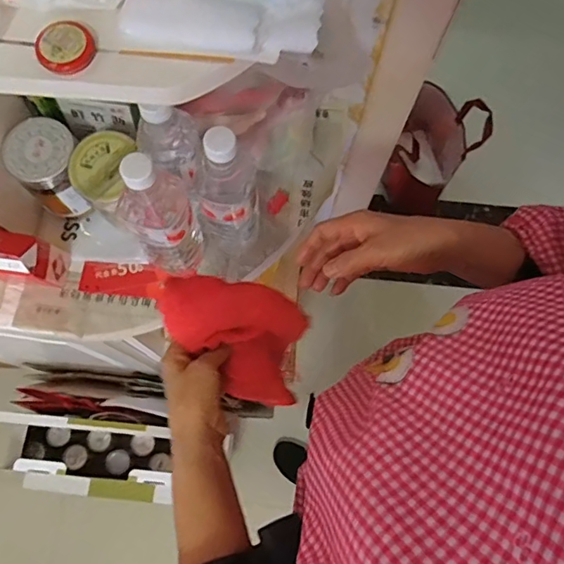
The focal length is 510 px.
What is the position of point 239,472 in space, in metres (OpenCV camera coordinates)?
(-0.114, 0.514, 1.376)

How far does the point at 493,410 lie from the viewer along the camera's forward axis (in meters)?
0.249

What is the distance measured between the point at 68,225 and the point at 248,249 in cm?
23.9

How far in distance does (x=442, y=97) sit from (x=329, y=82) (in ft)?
3.536

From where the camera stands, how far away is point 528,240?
1.392ft

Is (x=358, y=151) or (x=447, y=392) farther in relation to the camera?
(x=358, y=151)

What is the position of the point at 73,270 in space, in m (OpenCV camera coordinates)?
(-0.272, -0.014, 0.665)

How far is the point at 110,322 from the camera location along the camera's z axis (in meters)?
0.643

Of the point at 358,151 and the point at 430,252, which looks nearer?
the point at 430,252

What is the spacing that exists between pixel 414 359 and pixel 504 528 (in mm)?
124

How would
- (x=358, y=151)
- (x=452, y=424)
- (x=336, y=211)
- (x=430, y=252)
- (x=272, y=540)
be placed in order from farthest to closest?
1. (x=336, y=211)
2. (x=358, y=151)
3. (x=430, y=252)
4. (x=272, y=540)
5. (x=452, y=424)

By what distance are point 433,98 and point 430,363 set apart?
1.336 meters

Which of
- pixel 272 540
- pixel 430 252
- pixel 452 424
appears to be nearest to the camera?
pixel 452 424

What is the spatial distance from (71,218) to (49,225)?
0.092 feet

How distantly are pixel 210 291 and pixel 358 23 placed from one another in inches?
15.01

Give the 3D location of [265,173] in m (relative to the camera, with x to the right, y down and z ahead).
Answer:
(-0.022, -0.149, 0.701)

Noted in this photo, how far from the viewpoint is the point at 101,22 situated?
37.2cm

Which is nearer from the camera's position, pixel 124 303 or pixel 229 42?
pixel 229 42

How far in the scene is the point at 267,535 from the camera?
38.9cm

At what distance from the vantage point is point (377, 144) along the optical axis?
2.684ft

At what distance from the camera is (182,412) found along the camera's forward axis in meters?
0.417

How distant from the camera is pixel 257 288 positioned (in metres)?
0.497

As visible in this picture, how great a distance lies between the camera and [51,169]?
57.1cm
